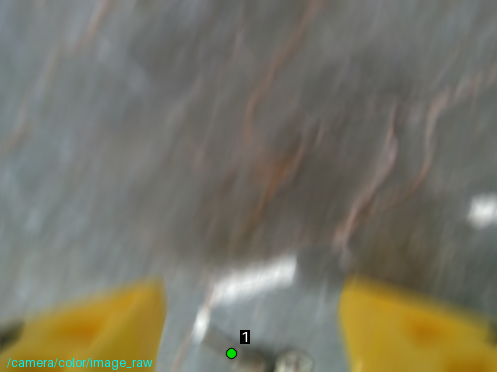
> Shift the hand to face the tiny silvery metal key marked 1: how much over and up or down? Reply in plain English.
The move is 0.008 m to the left and 0.031 m down.
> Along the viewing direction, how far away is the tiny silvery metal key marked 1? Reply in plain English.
The tiny silvery metal key marked 1 sits about 0.110 m away.
